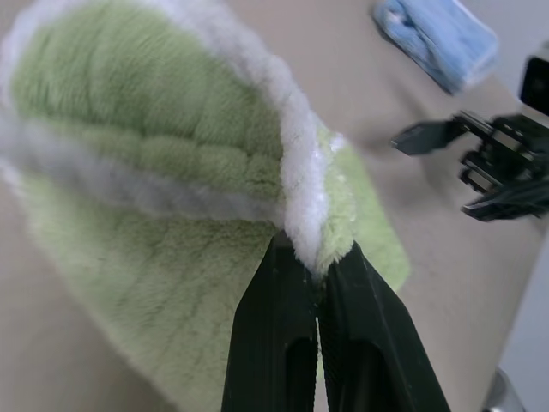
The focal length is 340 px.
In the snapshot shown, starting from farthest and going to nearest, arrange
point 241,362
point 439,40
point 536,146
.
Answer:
point 439,40, point 536,146, point 241,362

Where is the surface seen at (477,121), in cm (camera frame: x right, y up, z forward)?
(15.8, 6.6, 26.2)

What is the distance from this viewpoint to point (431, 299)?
0.875 feet

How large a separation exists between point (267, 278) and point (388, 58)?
0.417 metres

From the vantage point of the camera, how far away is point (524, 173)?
0.236 meters

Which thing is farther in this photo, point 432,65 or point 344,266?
point 432,65

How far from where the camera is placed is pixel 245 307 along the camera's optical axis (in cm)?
6.5

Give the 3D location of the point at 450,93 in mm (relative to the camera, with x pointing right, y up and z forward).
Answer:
(235, 152, 450)

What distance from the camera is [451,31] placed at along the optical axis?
42.3cm

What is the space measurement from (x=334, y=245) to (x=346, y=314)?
0.015 m

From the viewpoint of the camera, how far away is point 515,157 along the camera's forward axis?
9.72 inches

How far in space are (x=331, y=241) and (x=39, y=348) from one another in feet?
0.458

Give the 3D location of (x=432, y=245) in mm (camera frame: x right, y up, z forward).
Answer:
(138, -35, 297)

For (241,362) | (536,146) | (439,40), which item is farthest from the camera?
(439,40)

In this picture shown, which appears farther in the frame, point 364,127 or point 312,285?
point 364,127

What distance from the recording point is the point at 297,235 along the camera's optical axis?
0.235ft

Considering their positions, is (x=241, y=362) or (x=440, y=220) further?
(x=440, y=220)

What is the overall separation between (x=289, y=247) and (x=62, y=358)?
126 millimetres

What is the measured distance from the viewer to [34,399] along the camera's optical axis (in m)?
0.132

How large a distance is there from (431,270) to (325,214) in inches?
9.76

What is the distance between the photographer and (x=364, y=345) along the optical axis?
6.0cm

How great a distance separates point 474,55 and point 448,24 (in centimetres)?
5.5

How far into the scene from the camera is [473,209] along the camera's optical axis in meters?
0.211
